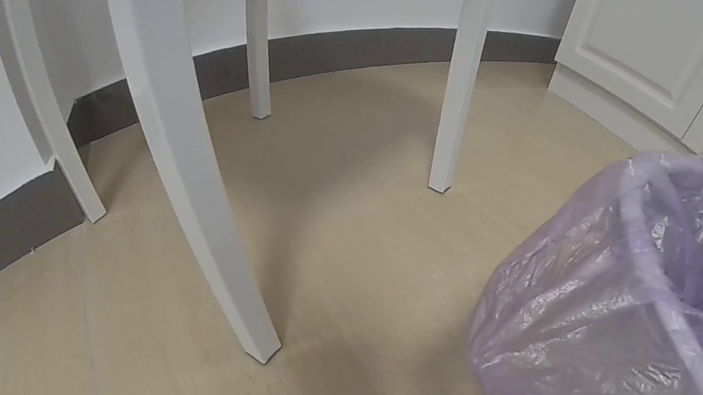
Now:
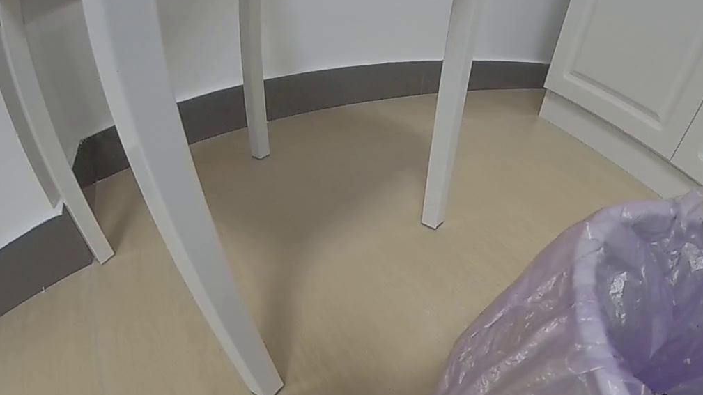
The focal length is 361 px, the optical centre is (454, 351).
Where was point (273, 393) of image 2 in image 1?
[270, 354]
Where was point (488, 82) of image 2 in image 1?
[497, 54]
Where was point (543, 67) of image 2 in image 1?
[553, 42]
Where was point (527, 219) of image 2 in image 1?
[537, 188]
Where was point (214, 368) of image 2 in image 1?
[209, 327]
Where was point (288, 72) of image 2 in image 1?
[293, 33]
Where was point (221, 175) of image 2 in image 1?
[220, 134]
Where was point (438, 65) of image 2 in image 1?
[450, 30]
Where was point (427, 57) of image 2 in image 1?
[437, 24]
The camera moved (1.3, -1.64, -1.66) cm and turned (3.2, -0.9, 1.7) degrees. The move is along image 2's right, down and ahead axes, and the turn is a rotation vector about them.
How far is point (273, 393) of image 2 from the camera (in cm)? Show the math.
In image 1: (270, 354)
Lens distortion: too large to triangulate
Depth by eye ≈ 32.5 cm
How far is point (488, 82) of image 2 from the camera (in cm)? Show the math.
In image 1: (497, 54)
Lens distortion: too large to triangulate
Depth by eye ≈ 93.5 cm
